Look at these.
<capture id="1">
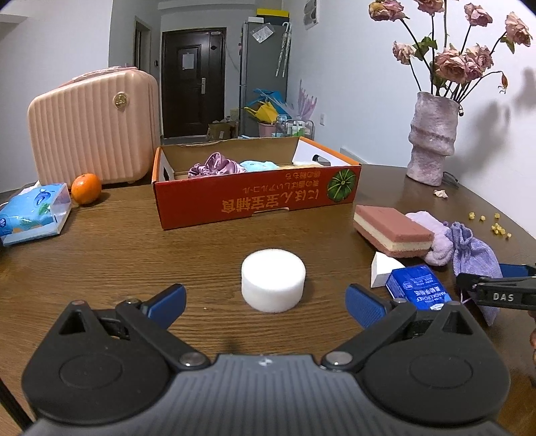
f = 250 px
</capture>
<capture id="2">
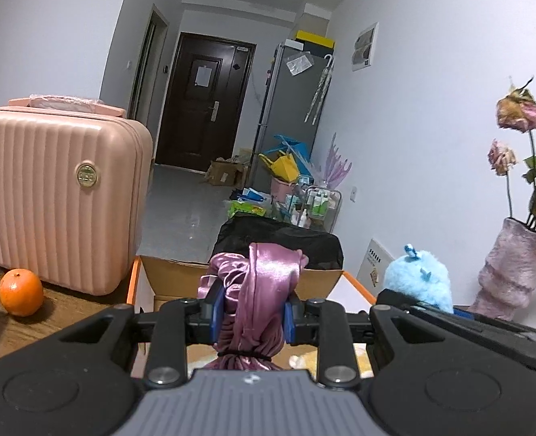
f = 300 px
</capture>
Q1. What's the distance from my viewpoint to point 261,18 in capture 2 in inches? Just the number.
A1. 148.1

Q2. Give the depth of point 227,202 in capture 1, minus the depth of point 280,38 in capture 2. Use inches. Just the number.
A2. -143.3

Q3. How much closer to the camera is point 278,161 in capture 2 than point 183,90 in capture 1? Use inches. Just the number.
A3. 53.5

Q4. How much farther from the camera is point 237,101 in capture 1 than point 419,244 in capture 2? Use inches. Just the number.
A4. 123.7

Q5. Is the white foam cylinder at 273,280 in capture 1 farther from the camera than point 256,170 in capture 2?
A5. No.

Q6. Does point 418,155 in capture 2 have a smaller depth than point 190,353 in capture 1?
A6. No.

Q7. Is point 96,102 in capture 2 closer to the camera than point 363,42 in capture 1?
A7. Yes.

